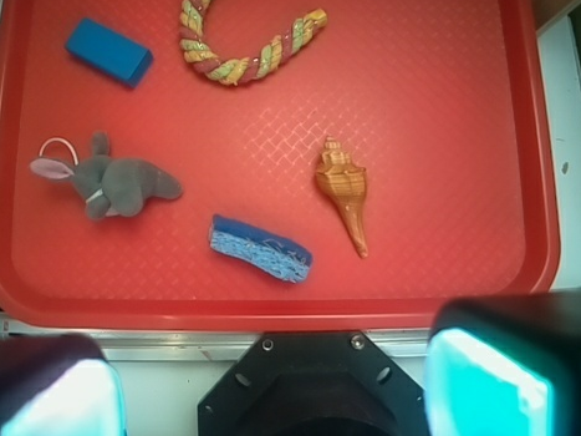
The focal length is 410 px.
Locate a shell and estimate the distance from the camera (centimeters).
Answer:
[343, 192], 27.8 centimeters

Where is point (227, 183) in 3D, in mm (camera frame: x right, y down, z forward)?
(-45, -24, 293)

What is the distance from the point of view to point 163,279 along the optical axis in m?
0.288

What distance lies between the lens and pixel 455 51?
0.999 ft

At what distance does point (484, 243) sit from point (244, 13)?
0.809ft

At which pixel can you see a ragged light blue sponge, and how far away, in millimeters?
[260, 249], 266 millimeters

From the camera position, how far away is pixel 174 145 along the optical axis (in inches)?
11.55

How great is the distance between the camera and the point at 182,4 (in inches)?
11.35

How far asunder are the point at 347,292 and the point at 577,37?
278 mm

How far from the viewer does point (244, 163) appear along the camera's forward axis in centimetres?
29.4

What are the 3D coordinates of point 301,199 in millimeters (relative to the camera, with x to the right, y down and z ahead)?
(8, -13, 294)

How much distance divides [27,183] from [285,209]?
190 mm

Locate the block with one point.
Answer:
[108,50]

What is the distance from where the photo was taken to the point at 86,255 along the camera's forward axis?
11.29 inches

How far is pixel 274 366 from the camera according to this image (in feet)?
0.898

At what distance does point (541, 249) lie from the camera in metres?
0.291

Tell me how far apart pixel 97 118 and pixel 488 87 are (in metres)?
0.294

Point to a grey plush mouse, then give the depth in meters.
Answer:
(116, 183), 0.256 meters

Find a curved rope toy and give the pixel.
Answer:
(193, 19)
